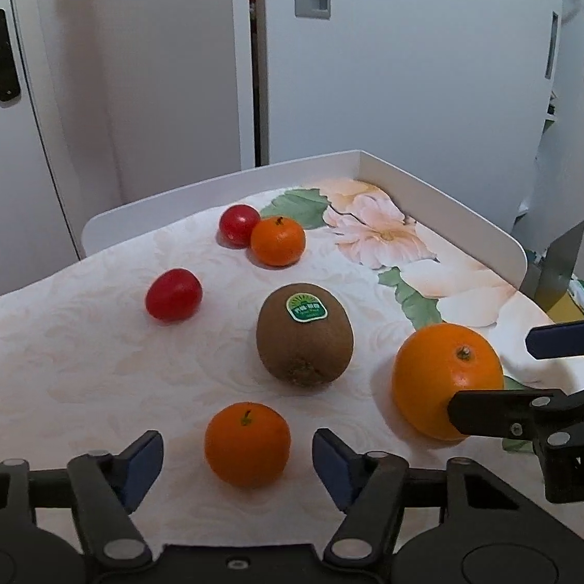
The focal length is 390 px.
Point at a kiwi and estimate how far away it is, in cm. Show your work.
Position in the image: (304, 334)
Opposite edges: (256, 334), (353, 334)
Apparent size = 353 - 256 = 97 px
True size ~ 4.8 cm
Depth = focal length * true size / apparent size = 390 * 4.8 / 97 = 19.3 cm
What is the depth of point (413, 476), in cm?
9.0
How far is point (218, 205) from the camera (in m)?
0.307
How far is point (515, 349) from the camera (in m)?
0.204
